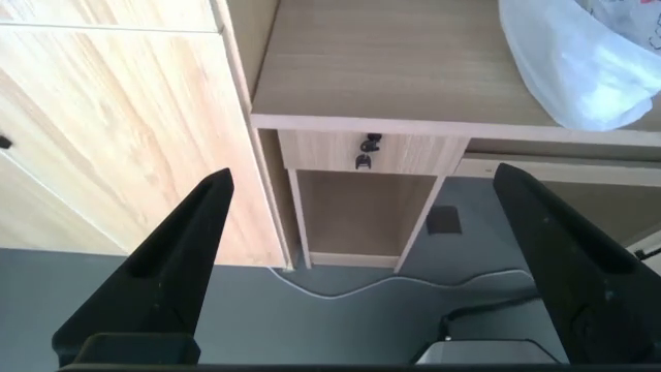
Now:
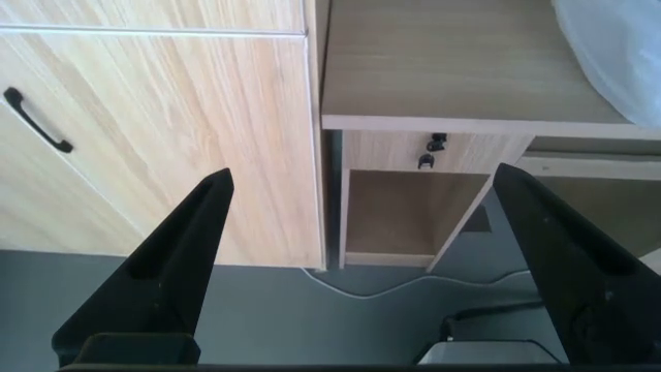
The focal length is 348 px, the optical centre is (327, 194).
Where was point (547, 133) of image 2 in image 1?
[483, 135]
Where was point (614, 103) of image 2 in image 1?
[544, 106]
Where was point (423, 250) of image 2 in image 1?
[389, 251]
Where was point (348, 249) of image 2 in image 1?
[312, 249]
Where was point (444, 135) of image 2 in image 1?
[379, 136]
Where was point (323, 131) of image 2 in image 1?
[261, 130]
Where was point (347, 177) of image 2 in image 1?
[295, 177]
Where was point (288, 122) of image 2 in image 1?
[221, 120]
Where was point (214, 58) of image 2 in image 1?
[133, 55]
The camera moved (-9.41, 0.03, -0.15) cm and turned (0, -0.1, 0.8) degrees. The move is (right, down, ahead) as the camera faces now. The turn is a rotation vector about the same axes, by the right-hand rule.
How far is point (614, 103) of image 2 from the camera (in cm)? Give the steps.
Same point in image 1: (544, 106)
Lens distortion: small
With the camera's turn undone = (544, 106) rotated by (0, 0.1, -0.8) degrees = (544, 103)
Disparity in x = 544 - 614 = -70 px
Pixels from centre = 544 - 327 = 217 px
Depth = (focal length * move right - pixels from centre * move ahead) / disparity = (348 * (-9.41) - 217 * (-0.15)) / (-70) = (-3274.68 - (-32.55)) / (-70) = -3242.13 / (-70) = 46.3 cm
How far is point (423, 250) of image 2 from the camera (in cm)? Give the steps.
Same point in image 1: (389, 251)
Lens distortion: small
With the camera's turn undone = (389, 251) rotated by (0, 0.1, -0.8) degrees = (390, 250)
Disparity in x = 390 - 423 = -33 px
Pixels from centre = 390 - 327 = 63 px
Depth = (focal length * move right - pixels from centre * move ahead) / disparity = (348 * (-9.41) - 63 * (-0.15)) / (-33) = (-3274.68 - (-9.45)) / (-33) = -3265.23 / (-33) = 98.9 cm
